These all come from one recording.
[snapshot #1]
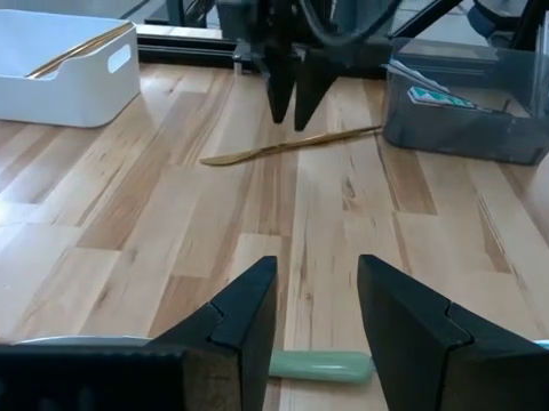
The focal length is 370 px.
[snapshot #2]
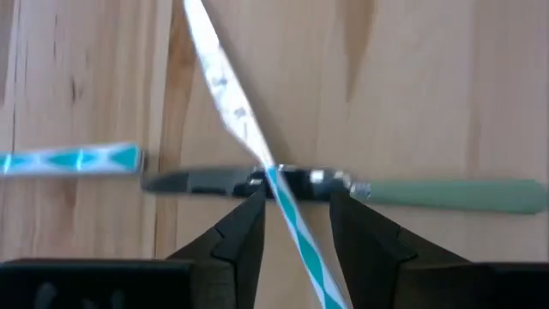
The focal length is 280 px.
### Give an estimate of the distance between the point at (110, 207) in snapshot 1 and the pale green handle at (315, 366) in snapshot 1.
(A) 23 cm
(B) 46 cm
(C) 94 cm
(A) 23 cm

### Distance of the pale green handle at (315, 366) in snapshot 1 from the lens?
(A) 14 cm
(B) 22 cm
(B) 22 cm

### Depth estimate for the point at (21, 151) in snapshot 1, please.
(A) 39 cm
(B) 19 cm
(A) 39 cm

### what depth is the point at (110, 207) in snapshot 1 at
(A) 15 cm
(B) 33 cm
(B) 33 cm

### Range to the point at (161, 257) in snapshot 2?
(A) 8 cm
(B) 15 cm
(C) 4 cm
(B) 15 cm

